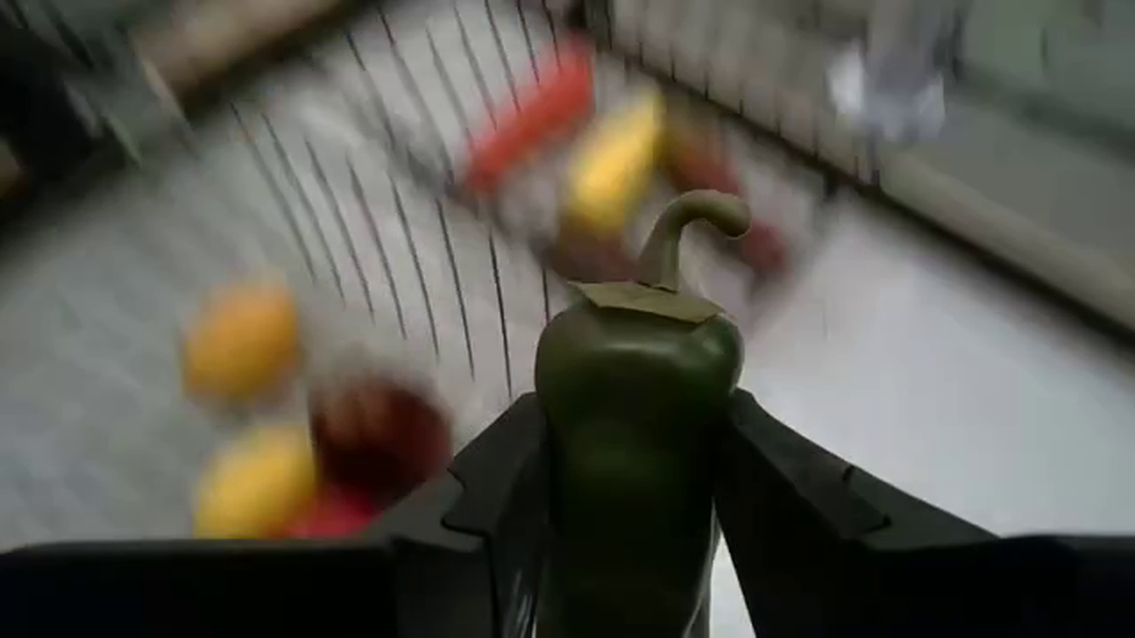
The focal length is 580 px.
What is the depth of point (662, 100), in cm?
45.1
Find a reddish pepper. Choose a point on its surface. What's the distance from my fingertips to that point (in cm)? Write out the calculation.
Where the fingertips would meet: at (632, 420), depth ≈ 10.9 cm
Reddish pepper: at (554, 108), depth ≈ 42.7 cm
Ahead = object depth − fingertip depth = 42.7 − 10.9 = 31.8 cm
Right of the fingertips ≈ -2.8 cm
Down from the fingertips ≈ -17.8 cm
Distance = √(ahead² + right² + down²) = √(31.8² + (-2.8)² + (-17.8)²) = 36.6 cm
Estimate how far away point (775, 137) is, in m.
0.418
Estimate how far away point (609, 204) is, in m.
0.378
